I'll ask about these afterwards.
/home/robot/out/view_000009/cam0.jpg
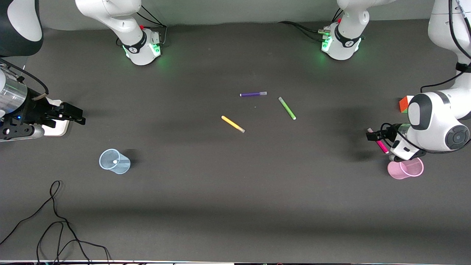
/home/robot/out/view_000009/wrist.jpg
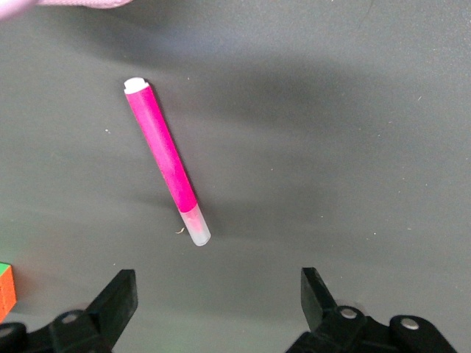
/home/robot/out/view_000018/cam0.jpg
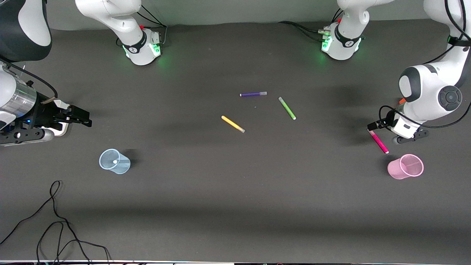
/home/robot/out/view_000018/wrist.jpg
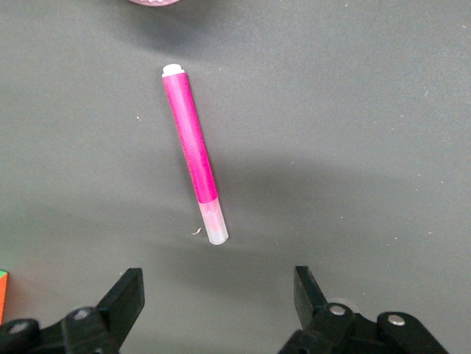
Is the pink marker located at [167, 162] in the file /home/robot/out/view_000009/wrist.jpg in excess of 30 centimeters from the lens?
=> no
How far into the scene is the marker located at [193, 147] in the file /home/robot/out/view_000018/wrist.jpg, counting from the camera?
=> about 19.9 centimeters
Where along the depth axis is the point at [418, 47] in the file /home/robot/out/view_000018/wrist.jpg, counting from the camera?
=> about 19.1 centimeters
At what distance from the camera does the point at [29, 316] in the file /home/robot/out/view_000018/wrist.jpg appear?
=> about 25.9 centimeters
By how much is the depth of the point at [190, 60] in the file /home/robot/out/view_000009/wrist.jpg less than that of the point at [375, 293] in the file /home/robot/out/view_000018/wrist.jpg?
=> 8.0 centimeters
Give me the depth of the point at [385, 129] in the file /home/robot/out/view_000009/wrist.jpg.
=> about 19.1 centimeters
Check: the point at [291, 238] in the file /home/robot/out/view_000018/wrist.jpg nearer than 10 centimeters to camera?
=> no
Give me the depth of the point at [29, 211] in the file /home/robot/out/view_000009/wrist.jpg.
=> about 23.2 centimeters
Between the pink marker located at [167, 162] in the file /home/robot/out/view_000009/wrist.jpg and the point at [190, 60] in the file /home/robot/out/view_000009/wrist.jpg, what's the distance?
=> about 6.7 centimeters
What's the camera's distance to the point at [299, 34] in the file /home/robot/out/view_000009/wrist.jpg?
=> about 16.2 centimeters
